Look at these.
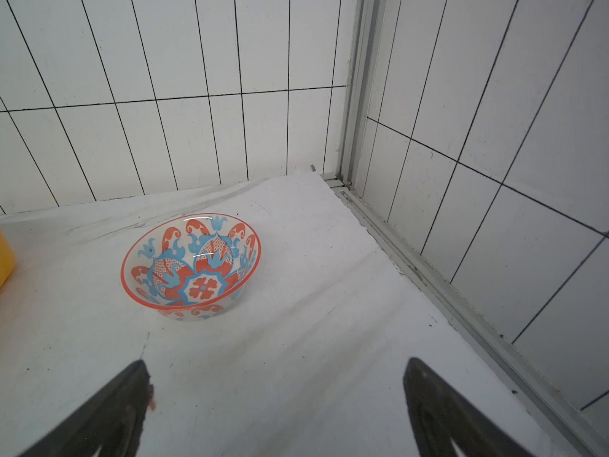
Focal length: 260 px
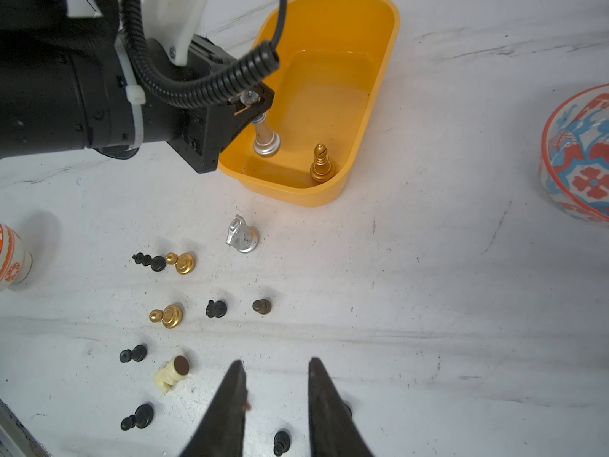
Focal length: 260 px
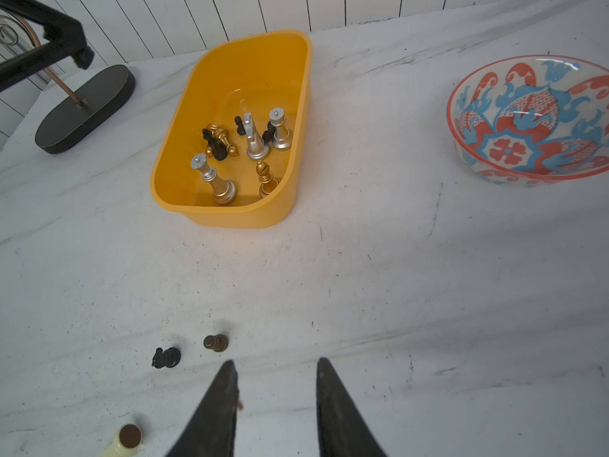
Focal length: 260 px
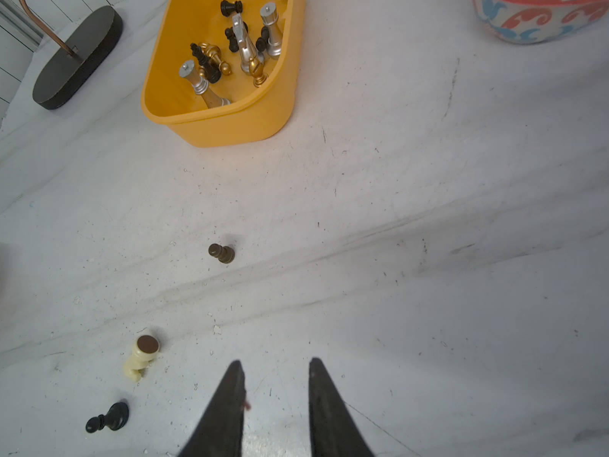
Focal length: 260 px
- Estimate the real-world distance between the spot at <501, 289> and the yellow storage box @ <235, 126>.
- 24.1cm.
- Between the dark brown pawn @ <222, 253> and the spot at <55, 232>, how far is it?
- 30.1cm.
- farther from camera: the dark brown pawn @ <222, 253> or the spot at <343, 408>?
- The dark brown pawn @ <222, 253>.
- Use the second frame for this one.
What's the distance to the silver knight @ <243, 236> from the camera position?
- 27.9cm.
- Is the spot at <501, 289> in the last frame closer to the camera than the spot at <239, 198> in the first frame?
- Yes.
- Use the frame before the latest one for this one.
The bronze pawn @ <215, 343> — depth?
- 22.7cm.
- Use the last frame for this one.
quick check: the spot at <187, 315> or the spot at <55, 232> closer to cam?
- The spot at <187, 315>.
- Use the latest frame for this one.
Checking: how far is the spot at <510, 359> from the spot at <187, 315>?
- 24.9cm.
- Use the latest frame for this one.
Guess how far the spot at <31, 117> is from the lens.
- 44.9cm.
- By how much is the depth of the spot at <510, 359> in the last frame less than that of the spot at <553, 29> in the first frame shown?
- 4.4cm.
